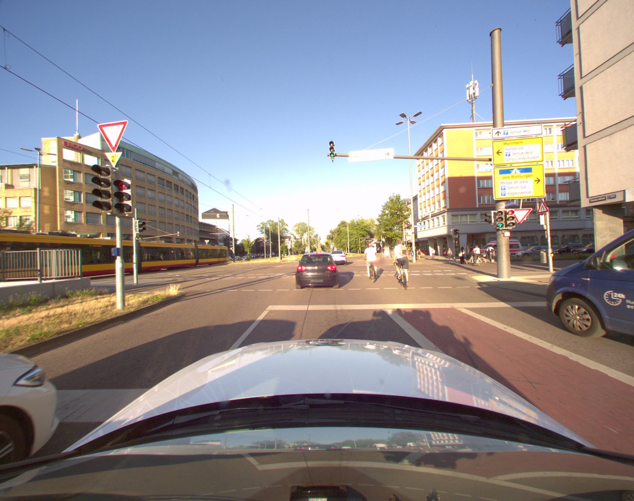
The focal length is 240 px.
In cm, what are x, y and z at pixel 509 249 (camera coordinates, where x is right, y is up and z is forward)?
(2358, -5, 2982)

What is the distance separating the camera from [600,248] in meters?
3.85

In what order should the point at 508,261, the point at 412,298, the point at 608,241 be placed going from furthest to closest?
1. the point at 508,261
2. the point at 412,298
3. the point at 608,241

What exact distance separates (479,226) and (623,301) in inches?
1712

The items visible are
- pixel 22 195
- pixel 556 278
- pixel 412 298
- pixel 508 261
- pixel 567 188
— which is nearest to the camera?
pixel 556 278

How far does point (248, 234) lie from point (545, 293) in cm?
5098

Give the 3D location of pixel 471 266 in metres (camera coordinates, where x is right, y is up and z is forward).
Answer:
(11.61, -1.29, 18.36)

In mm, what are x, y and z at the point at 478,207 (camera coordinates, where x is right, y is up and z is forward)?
(26920, 7049, 40603)

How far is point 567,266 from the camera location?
172 inches

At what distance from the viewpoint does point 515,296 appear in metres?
7.38

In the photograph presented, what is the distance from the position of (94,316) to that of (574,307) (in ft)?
30.1

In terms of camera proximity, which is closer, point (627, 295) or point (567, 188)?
point (627, 295)

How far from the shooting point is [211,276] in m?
15.7

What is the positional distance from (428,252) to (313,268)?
195 ft

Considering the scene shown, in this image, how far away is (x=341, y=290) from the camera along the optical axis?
29.8 ft

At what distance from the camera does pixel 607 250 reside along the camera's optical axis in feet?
12.5

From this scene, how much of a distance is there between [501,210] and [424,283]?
40357 mm

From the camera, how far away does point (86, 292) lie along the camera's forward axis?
8.55 m

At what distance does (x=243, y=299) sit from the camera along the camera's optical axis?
296 inches

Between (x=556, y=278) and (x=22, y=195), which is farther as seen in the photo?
(x=22, y=195)

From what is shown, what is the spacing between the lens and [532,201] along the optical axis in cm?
4070

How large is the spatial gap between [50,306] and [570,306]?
41.9 feet

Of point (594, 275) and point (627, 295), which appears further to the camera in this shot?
point (594, 275)
